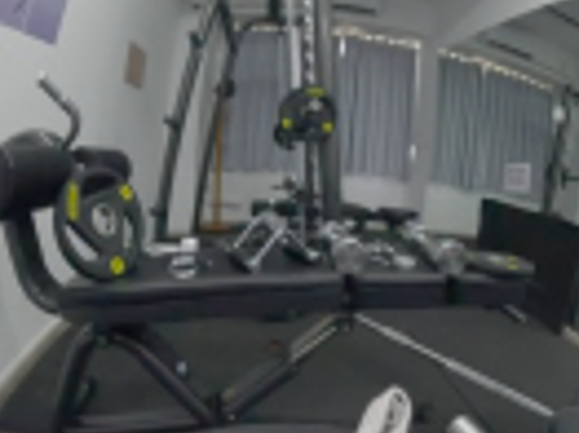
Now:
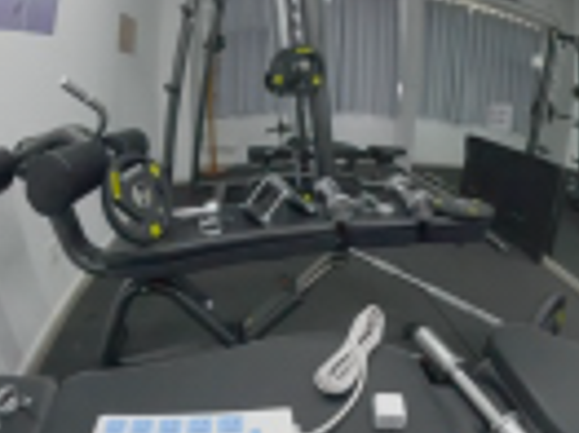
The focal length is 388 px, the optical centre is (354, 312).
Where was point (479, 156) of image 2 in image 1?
[495, 220]
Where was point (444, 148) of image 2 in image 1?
[455, 215]
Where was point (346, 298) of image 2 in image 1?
[350, 373]
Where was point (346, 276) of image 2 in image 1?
[351, 344]
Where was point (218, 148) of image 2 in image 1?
[223, 203]
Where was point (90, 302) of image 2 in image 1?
[64, 348]
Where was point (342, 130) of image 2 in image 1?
[352, 192]
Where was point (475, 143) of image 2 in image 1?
[490, 205]
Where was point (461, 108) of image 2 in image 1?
[474, 173]
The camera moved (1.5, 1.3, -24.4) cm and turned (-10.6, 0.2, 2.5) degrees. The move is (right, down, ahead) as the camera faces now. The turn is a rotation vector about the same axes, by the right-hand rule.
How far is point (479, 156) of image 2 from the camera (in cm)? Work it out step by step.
Match in image 1: (495, 220)
Lens distortion: too large to triangulate
Depth by eye ≈ 289.4 cm
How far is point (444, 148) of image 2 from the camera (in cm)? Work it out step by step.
Match in image 1: (455, 215)
Lens distortion: too large to triangulate
Depth by eye ≈ 470.3 cm
